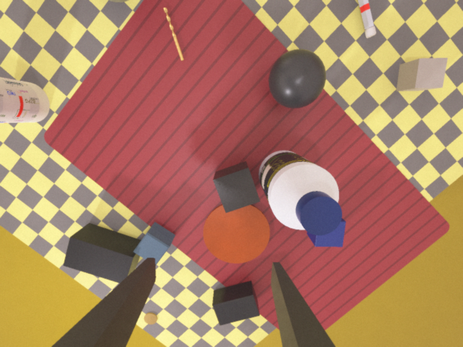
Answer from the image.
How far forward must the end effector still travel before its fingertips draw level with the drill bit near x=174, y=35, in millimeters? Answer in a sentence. The forward offset of the drill bit near x=174, y=35 from the gripper's fingertips along the gripper's pointing direction is 170 mm.
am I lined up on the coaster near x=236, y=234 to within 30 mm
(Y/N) N
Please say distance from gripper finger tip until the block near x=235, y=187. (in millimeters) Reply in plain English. Straight-line range from the fingertips to the block near x=235, y=187: 135 mm.
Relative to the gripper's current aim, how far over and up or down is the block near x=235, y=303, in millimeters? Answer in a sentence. To line the gripper up with the block near x=235, y=303, it should move 12 mm to the right and 150 mm down.
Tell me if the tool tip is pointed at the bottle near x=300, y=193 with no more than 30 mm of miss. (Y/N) N
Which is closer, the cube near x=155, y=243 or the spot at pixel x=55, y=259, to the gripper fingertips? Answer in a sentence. From the fingertips, the nearer of the cube near x=155, y=243 and the spot at pixel x=55, y=259 is the cube near x=155, y=243.
